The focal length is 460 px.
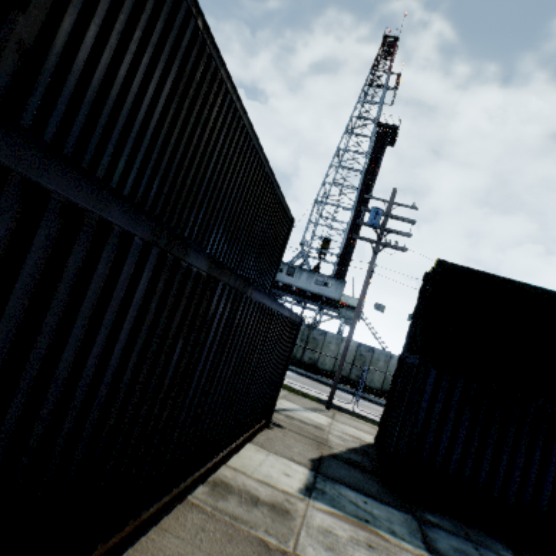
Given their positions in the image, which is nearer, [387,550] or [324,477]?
[387,550]

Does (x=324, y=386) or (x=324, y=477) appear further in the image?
(x=324, y=386)

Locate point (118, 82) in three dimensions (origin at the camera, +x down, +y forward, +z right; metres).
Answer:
(-2.03, 4.46, -1.65)

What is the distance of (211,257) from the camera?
14.7 feet

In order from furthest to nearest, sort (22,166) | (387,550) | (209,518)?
(387,550)
(209,518)
(22,166)

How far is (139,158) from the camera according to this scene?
5.29 metres

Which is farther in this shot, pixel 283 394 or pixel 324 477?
pixel 283 394

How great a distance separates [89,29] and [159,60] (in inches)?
50.1

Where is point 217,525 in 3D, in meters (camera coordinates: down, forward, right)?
(3.05, 5.93, -0.78)

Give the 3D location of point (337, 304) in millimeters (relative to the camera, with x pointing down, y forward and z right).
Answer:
(2160, 41440, 5101)

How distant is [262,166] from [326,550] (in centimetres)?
717

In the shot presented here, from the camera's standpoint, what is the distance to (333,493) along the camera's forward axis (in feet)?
29.5

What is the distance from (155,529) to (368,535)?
3832 mm

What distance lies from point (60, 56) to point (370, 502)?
9.13m

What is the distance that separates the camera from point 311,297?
4298 cm

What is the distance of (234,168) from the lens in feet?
27.9

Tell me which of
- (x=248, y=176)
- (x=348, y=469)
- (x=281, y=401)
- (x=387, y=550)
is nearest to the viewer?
(x=387, y=550)

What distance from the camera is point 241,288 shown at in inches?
233

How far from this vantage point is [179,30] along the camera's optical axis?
208 inches

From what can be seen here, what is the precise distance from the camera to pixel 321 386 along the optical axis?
31.2m

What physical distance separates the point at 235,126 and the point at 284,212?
5.73 metres

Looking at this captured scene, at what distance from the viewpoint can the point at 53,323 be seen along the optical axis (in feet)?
8.04

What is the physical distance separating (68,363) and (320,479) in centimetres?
795
